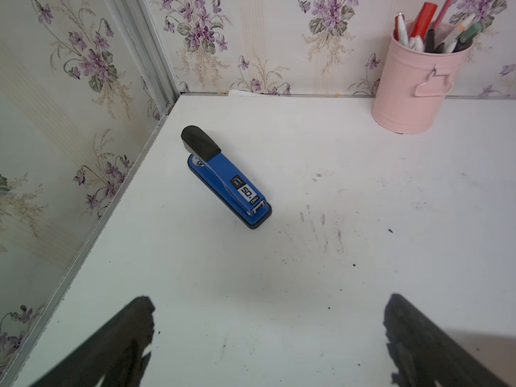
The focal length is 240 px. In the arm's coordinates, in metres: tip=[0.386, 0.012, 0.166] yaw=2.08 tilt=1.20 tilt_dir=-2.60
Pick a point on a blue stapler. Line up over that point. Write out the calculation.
Blue stapler: at (227, 178)
Going straight down, the gripper lands at: (281, 356)
Error right in the image ≈ -0.058 m
Error up in the image ≈ 0.156 m
Image right, in the arm's axes = (cos(yaw), sin(yaw)) = (cos(2.08), sin(2.08)) = (-0.487, 0.873)
Image up, in the arm's axes = (-sin(yaw), cos(yaw)) = (-0.873, -0.487)
Move = error right * image right + error up * image up = -0.058 * (-0.487, 0.873) + 0.156 * (-0.873, -0.487) = (-0.108, -0.127) m
New position = tip + move = (0.386, 0.012) + (-0.108, -0.127) = (0.278, -0.115) m
Distance to move = sqrt((-0.108)^2 + (-0.127)^2) = 0.167 m
Lined up before the move (within 0.02 m)? 0.167 >= 0.02, so no
